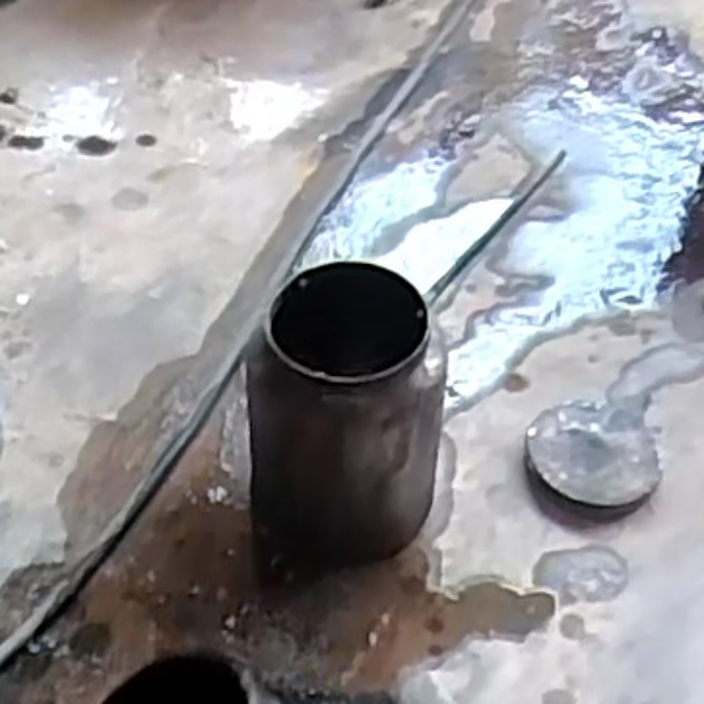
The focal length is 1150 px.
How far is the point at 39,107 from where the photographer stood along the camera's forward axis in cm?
89.4

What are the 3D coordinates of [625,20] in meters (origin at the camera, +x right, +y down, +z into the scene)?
(0.241, -0.294, 1.024)

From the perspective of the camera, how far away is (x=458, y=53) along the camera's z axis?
0.97 meters

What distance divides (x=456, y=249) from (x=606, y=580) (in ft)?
0.89

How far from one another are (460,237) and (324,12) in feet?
1.04

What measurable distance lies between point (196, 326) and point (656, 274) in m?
0.31

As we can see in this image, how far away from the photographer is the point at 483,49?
3.206 ft

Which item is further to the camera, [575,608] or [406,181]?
[406,181]

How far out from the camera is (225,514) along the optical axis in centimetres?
64.8

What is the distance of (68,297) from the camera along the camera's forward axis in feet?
2.46

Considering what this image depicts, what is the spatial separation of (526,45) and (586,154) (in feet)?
0.53

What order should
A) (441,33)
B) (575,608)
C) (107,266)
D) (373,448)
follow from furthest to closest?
1. (441,33)
2. (107,266)
3. (575,608)
4. (373,448)

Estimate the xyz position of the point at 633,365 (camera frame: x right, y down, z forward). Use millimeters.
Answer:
(176, 8, 735)

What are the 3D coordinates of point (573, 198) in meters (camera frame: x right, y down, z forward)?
(0.161, -0.112, 0.848)

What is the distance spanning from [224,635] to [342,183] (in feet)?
1.23

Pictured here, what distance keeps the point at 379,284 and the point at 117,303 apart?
240 mm

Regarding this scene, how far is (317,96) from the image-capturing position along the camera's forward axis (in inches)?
36.39

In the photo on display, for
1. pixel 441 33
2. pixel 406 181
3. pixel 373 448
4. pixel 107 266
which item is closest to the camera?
pixel 373 448

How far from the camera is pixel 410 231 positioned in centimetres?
81.0

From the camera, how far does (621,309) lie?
2.525ft

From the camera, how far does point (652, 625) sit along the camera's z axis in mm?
611

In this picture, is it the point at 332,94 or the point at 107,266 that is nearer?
the point at 107,266
